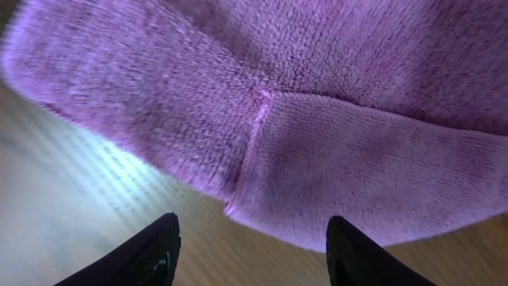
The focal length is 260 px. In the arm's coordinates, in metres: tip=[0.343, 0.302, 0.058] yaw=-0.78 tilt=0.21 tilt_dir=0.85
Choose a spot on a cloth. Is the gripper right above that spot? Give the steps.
Cloth: pixel (318, 107)
Going straight down, the gripper lands at: (252, 185)
Offset right in the image ≈ 0.034 m
Offset up in the image ≈ 0.042 m
Image right, in the arm's axes = (cos(yaw), sin(yaw)) = (cos(-0.78), sin(-0.78)) = (0.711, -0.703)
Image up, in the arm's axes = (-sin(yaw), cos(yaw)) = (0.703, 0.711)
Move = offset right · image right + offset up · image up = 0.034 · (0.711, -0.703) + 0.042 · (0.703, 0.711) = (0.054, 0.006) m
Target = tip + move = (0.343, 0.302) + (0.054, 0.006) = (0.397, 0.308) m
Length of the move = √(0.054² + 0.006²) = 0.054 m
Lined up (within 0.02 m)? 0.054 ≥ 0.02, so no
